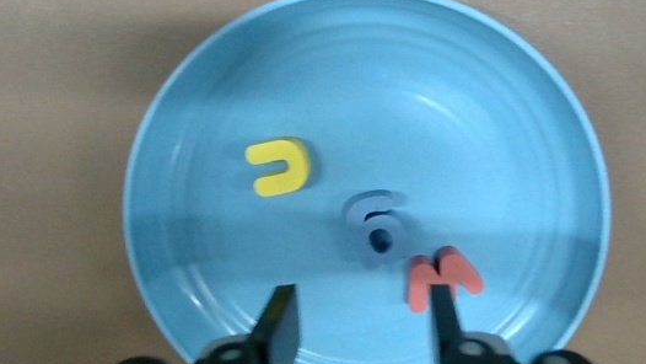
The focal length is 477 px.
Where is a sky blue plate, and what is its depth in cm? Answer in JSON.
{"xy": [490, 119], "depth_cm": 20.4}
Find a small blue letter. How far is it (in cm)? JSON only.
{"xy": [377, 227], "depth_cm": 20.8}
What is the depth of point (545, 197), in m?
0.21
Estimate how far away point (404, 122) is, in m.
0.20
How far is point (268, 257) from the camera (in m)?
0.22
